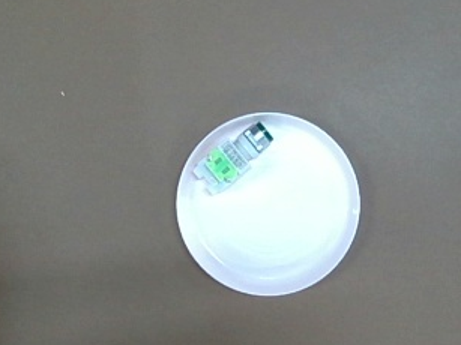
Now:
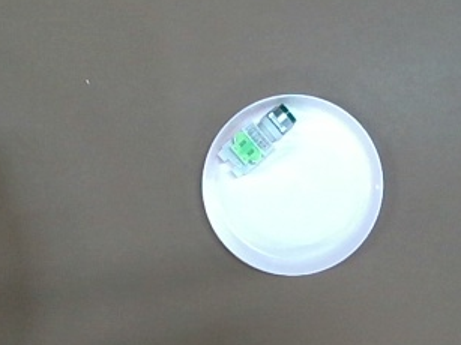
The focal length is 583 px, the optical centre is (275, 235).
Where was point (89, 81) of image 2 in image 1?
[64, 93]
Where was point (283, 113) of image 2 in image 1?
[259, 131]
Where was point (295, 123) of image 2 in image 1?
[271, 142]
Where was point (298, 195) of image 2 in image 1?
[274, 214]
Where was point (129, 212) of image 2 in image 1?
[103, 227]
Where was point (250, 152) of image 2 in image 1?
[225, 170]
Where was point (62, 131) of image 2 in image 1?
[35, 143]
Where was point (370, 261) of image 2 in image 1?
[346, 282]
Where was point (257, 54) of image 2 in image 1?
[236, 70]
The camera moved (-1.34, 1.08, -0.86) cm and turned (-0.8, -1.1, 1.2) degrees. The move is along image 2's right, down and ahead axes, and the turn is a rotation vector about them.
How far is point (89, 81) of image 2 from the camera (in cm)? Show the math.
Same point in image 1: (64, 93)
Lens distortion: small
With the camera's turn undone = (64, 93) rotated by (0.8, 1.1, -1.2) degrees = (73, 90)
Disparity in x = 73 − 89 = -16 px
Pixels from centre = 73 − 275 = -202 px
Depth = (focal length × move right − pixels from centre × move ahead) ÷ disparity = (583 × (-1.34) − (-202) × (-0.86)) ÷ (-16) = (-781.22 − 173.72) ÷ (-16) = -954.94 ÷ (-16) = 59.7 cm
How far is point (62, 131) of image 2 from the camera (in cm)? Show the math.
Same point in image 1: (35, 143)
Lens distortion: small
With the camera's turn undone = (35, 143) rotated by (0.8, 1.1, -1.2) degrees = (46, 140)
Disparity in x = 46 − 62 = -16 px
Pixels from centre = 46 − 275 = -229 px
Depth = (focal length × move right − pixels from centre × move ahead) ÷ disparity = (583 × (-1.34) − (-229) × (-0.86)) ÷ (-16) = (-781.22 − 196.94) ÷ (-16) = -978.16 ÷ (-16) = 61.1 cm
